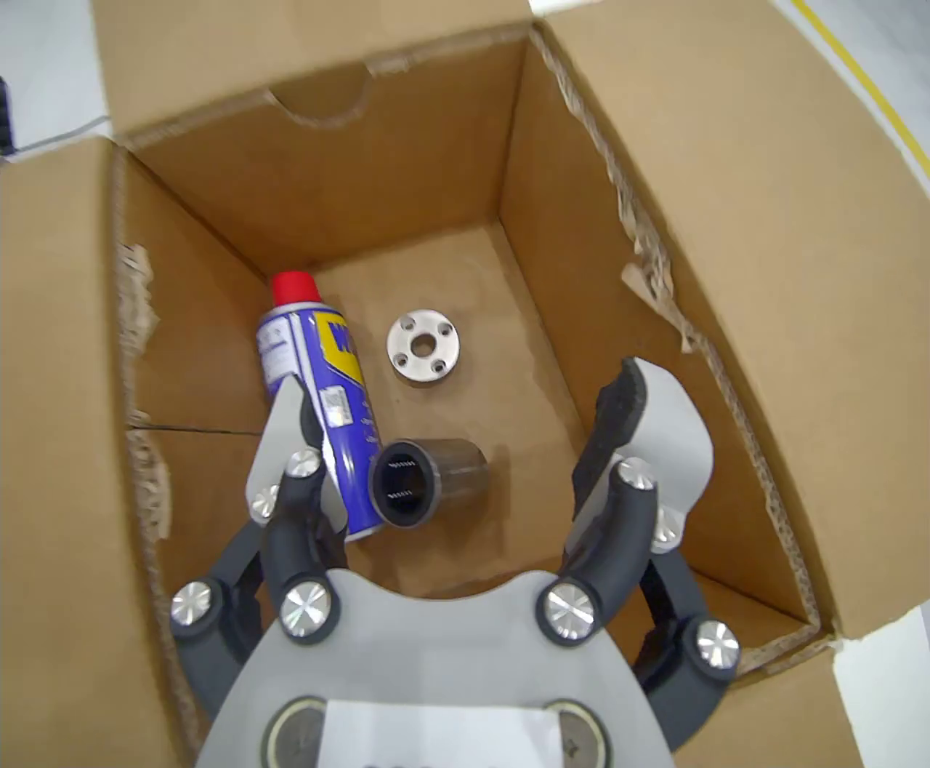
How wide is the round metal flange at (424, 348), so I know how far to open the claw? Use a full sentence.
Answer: To fit around the round metal flange at (424, 348), the fingers should spread 0.056 m.
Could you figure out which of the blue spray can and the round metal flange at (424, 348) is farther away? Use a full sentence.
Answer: From the camera's viewpoint, the farther of the blue spray can and the round metal flange at (424, 348) is the round metal flange.
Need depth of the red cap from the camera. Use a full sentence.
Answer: The camera sees the red cap at a depth of 0.249 m.
